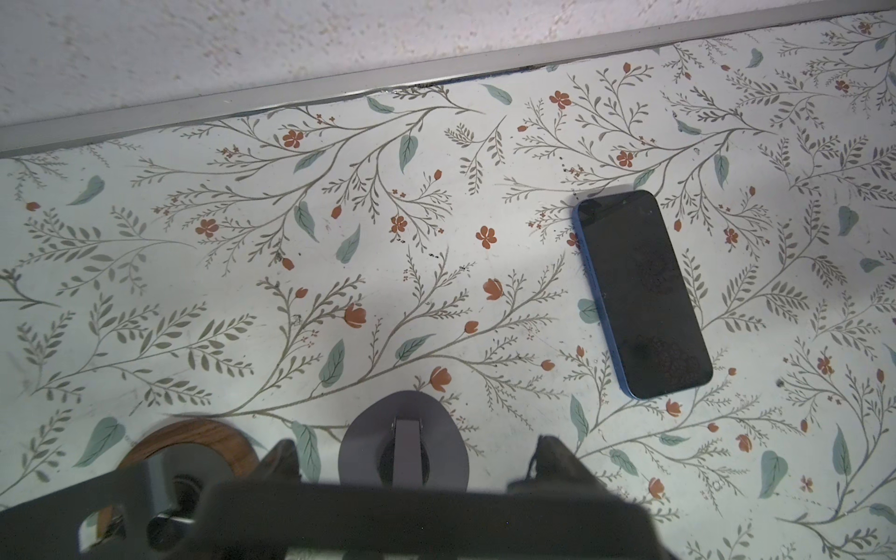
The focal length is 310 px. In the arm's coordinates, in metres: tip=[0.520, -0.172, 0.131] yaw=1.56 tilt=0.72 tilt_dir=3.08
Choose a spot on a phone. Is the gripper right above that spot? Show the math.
Phone: pixel (645, 310)
Going straight down, the gripper lands at: (419, 458)
Offset right in the picture ≈ 0.177 m
Offset up in the picture ≈ 0.062 m
Picture right, in the arm's axes = (cos(yaw), sin(yaw)) = (cos(1.56), sin(1.56)) = (0.011, 1.000)
Picture up, in the arm's axes = (-sin(yaw), cos(yaw)) = (-1.000, 0.011)
Move = offset right × picture right + offset up × picture up = 0.177 × (0.011, 1.000) + 0.062 × (-1.000, 0.011) = (-0.060, 0.178) m
Goal = tip + move = (0.520, -0.172) + (-0.060, 0.178) = (0.460, 0.006) m
Distance to move = √((-0.060)² + 0.178²) = 0.188 m
Lined up (within 0.02 m)? 0.188 ≥ 0.02, so no
